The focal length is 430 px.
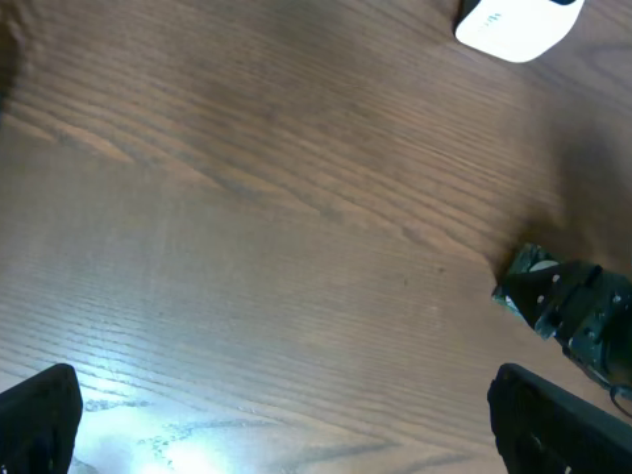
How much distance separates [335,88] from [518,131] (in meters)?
0.20

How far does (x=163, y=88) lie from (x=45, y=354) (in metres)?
0.23

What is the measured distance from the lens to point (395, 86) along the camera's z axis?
0.40 meters

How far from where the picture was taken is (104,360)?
0.32 metres

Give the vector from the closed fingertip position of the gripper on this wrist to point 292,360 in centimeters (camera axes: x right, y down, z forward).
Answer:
(-1.2, 7.1, 27.1)

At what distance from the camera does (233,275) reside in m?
0.35

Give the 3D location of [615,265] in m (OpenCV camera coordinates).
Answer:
(0.314, 0.030, 0.473)

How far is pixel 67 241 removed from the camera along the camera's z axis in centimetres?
31.5

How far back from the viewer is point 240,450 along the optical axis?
34.9 cm

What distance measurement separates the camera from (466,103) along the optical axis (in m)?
0.43

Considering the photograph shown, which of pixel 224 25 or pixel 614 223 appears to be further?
pixel 614 223

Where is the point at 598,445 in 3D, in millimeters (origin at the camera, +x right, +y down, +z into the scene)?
(42, 31, 66)

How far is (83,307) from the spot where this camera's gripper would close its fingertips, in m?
0.28

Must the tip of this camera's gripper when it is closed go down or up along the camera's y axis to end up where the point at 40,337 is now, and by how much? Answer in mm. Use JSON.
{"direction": "down", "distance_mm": 43}

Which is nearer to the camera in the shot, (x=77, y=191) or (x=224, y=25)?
(x=77, y=191)

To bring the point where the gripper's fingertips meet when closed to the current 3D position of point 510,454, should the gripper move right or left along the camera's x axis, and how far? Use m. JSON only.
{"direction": "right", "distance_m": 0.048}

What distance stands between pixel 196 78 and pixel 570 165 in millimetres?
382

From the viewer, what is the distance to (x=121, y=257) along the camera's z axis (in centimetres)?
32.7

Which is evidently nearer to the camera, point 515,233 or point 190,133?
point 190,133

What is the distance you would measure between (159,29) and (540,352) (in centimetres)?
46.3

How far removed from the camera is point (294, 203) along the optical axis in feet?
1.22

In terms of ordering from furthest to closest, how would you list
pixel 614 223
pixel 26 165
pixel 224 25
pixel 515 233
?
1. pixel 614 223
2. pixel 515 233
3. pixel 224 25
4. pixel 26 165

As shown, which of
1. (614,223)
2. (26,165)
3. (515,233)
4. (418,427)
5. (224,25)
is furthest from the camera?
(614,223)

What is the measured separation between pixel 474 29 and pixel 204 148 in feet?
0.89

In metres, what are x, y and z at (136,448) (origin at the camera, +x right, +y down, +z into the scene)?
(-0.142, 0.167, 0.325)

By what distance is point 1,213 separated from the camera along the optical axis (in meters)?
0.30

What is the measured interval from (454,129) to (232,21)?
227 millimetres
